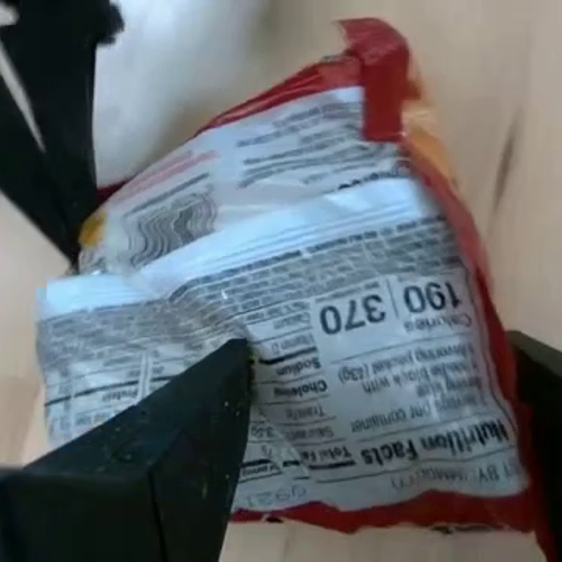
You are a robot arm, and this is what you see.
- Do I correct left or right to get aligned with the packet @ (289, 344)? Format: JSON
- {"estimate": "left"}
